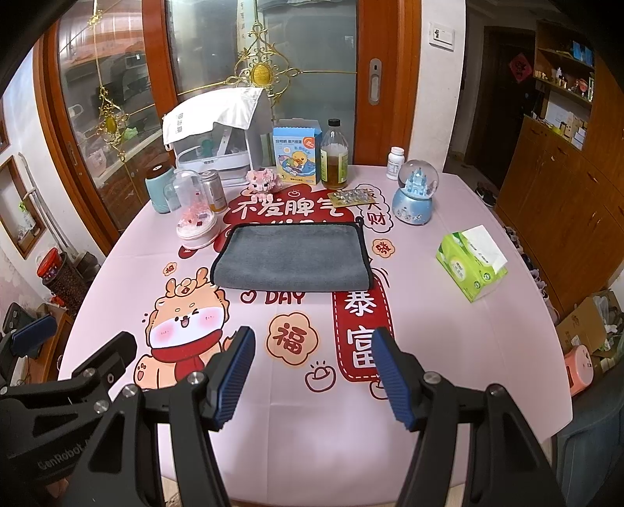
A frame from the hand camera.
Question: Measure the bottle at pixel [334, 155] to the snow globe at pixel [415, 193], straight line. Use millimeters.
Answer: 228 millimeters.

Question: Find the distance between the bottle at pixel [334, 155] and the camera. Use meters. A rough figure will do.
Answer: 0.57 meters.

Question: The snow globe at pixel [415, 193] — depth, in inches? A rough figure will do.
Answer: 20 inches.

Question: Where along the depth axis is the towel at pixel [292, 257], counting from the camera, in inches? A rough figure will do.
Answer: 18 inches.

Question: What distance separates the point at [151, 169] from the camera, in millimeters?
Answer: 552 millimeters.

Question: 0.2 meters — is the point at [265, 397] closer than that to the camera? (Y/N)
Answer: N.

